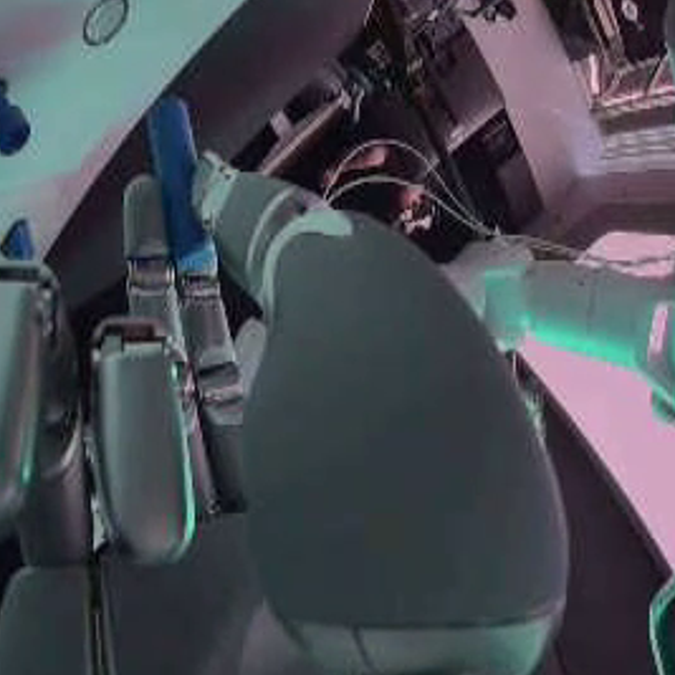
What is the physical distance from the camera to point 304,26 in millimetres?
302

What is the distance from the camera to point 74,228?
23.0 centimetres

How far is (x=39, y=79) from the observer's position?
83 mm

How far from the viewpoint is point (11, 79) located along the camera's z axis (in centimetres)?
6.9

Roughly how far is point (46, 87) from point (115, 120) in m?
0.078

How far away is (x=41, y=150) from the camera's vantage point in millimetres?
116

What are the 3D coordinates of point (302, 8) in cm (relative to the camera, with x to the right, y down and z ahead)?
(-2.3, -24.2, 25.5)

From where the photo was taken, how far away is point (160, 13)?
0.121 m

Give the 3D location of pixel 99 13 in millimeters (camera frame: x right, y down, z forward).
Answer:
(-89, -103, 86)

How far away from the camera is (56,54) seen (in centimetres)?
8.2

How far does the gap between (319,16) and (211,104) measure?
14.6cm

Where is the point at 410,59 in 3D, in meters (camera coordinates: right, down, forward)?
(0.140, -0.375, 0.506)

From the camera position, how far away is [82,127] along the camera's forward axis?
0.135m

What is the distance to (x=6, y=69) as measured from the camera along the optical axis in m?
0.064
